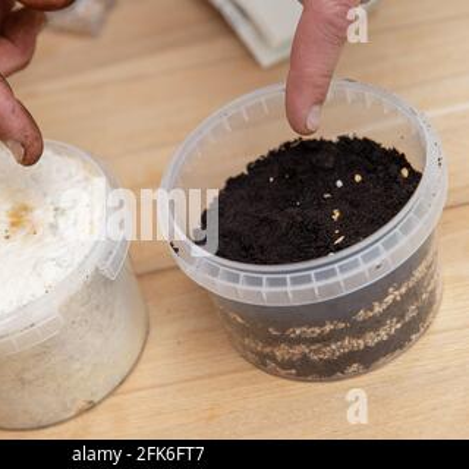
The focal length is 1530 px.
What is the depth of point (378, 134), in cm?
76.3
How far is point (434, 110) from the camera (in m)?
0.821
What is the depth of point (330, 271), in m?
0.673
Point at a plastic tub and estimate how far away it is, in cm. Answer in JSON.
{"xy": [321, 289], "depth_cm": 67.5}
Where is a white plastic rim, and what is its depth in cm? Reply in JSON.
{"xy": [329, 267], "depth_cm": 67.2}
